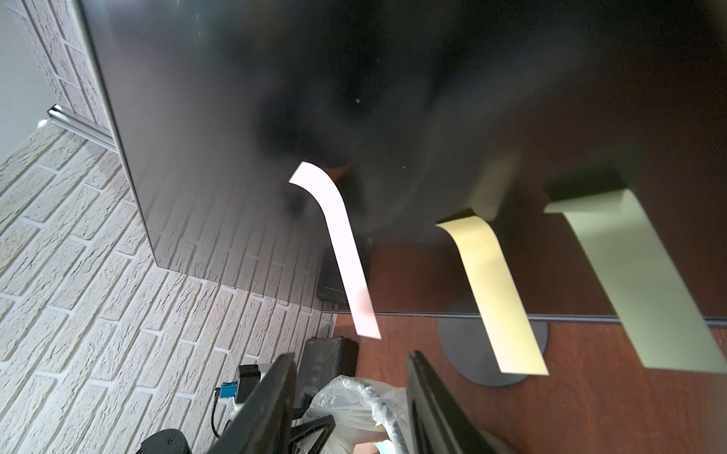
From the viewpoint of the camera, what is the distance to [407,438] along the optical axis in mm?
226

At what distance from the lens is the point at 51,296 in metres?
0.591

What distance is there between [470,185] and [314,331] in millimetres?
949

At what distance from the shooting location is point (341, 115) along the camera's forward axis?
82mm

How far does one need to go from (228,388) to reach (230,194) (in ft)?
0.884

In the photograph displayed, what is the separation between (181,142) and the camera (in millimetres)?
110

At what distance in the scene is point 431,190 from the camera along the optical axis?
0.351 feet

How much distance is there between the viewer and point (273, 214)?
0.160m

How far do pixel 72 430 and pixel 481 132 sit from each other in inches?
36.31

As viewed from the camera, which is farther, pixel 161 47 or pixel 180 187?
pixel 180 187

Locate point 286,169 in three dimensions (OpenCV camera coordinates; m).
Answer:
(-0.029, -0.022, 0.114)

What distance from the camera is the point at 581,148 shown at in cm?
7.6

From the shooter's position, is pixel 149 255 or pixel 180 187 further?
pixel 149 255

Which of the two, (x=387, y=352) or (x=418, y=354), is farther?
(x=387, y=352)

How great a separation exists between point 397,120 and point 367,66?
1.9 centimetres

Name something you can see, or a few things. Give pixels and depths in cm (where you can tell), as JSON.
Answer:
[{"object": "yellow note", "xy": [492, 290], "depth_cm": 12.0}, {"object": "pale green note", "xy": [637, 282], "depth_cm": 9.0}, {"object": "pink note", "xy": [342, 251]}]

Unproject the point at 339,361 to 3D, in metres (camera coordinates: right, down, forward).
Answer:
(-0.034, 0.355, 0.698)

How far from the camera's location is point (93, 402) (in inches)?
22.94
